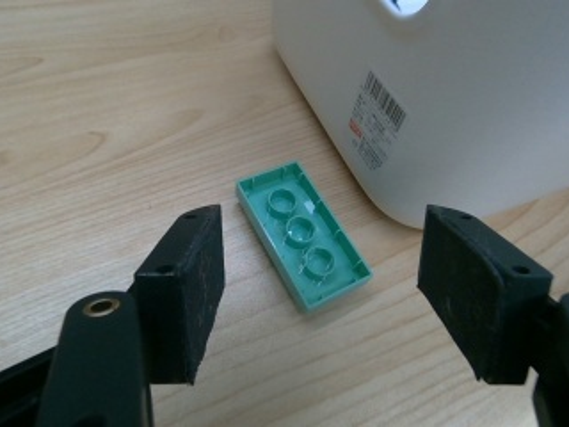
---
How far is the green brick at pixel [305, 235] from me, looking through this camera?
168mm.
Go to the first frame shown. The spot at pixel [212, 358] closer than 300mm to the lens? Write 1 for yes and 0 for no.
1
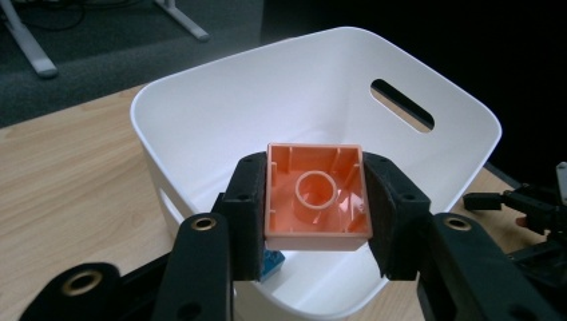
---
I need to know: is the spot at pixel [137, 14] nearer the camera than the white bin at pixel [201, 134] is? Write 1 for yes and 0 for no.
0
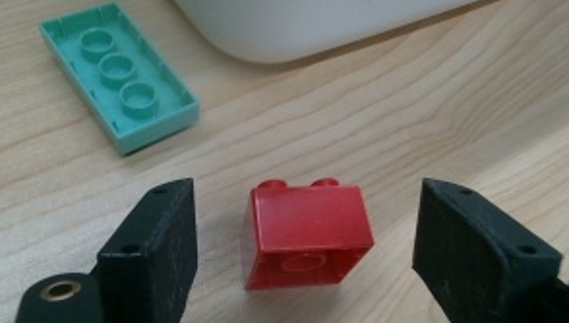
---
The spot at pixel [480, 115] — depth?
197mm.
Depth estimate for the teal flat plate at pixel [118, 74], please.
159mm.
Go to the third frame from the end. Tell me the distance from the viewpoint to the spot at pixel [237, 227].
174mm.
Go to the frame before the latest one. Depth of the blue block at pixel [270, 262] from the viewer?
252mm.
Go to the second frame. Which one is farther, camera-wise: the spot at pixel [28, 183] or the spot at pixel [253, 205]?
The spot at pixel [28, 183].
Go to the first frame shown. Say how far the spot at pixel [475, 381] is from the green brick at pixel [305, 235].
91mm.
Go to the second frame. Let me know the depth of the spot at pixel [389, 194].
76mm.
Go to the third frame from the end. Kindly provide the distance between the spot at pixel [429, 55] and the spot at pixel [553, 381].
92mm.
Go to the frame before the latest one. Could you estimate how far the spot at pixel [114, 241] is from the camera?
263mm.
